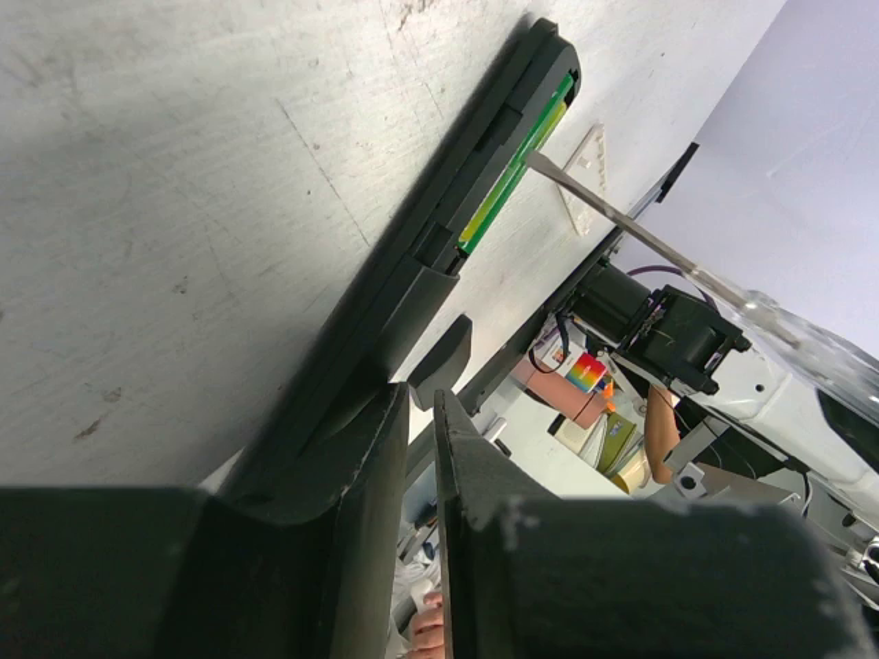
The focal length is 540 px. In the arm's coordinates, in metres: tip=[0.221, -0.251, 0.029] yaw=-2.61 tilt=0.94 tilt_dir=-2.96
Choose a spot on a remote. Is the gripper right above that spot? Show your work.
Remote: pixel (412, 261)
Going straight down, the gripper lands at: (360, 352)
Offset right in the picture ≈ 0.015 m
Offset up in the picture ≈ 0.042 m
Picture right, in the arm's axes = (cos(yaw), sin(yaw)) = (cos(-2.61), sin(-2.61)) = (-0.862, -0.507)
Picture up, in the arm's axes = (-sin(yaw), cos(yaw)) = (0.507, -0.862)
Move = offset right × picture right + offset up × picture up = 0.015 × (-0.862, -0.507) + 0.042 × (0.507, -0.862) = (0.008, -0.044) m
Target = tip + move = (0.221, -0.251) + (0.008, -0.044) = (0.229, -0.295) m
Distance to move = √(0.008² + (-0.044)²) = 0.045 m
Lined up (within 0.02 m)? 0.045 ≥ 0.02, so no
